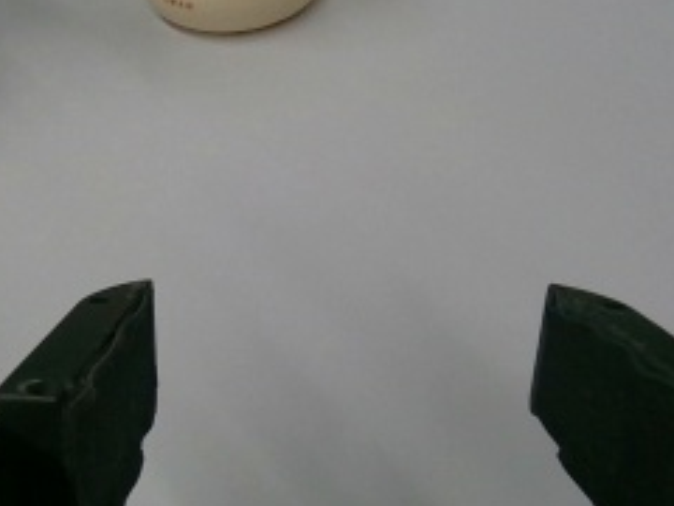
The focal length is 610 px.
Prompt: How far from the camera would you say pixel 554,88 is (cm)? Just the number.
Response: 29.1

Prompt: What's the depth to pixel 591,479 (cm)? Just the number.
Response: 8.8

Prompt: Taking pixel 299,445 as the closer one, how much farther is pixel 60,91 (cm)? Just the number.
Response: 11.1

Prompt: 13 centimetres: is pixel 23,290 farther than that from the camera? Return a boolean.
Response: true

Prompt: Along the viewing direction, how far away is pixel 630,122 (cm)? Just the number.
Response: 27.6

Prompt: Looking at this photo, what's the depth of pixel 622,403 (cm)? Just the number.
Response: 8.1

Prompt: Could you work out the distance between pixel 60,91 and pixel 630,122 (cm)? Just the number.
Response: 26.5

